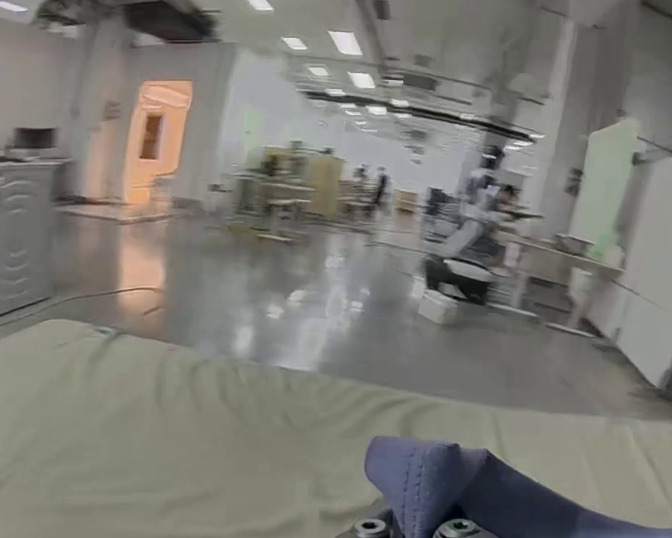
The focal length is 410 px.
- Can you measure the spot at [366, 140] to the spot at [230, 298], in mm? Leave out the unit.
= 4860
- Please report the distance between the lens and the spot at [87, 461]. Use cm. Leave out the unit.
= 52.8
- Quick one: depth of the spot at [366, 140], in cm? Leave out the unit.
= 703.6
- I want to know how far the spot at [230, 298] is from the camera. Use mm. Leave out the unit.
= 3039
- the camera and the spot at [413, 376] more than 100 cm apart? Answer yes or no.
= yes
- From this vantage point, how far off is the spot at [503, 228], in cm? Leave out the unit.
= 409.1
